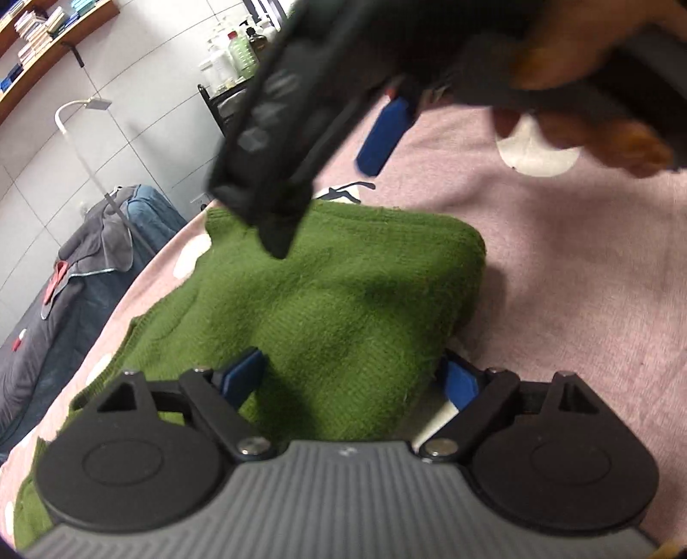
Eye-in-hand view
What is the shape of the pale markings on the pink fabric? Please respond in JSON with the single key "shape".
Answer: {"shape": "round"}
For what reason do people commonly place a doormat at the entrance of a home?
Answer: People commonly place a doormat there so that dirt and moisture can be wiped from shoes before entering.
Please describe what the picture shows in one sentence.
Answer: A black gripper with blue parts is positioned at a piece of green fabric lying on a pink spotted cloth, with a tiled wall and shelves in the background.
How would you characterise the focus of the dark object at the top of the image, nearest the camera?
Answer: Blurry and out of focus
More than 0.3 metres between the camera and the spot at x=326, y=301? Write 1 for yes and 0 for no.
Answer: 0
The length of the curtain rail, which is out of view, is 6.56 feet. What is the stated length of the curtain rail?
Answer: The stated length of the curtain rail is 6.56 feet.
